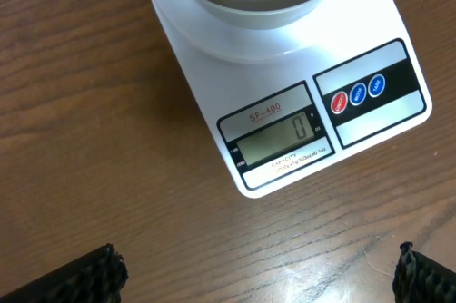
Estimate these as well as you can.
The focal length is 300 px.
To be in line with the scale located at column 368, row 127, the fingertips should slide 8 centimetres right.
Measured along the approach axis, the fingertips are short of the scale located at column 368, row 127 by 13 centimetres.
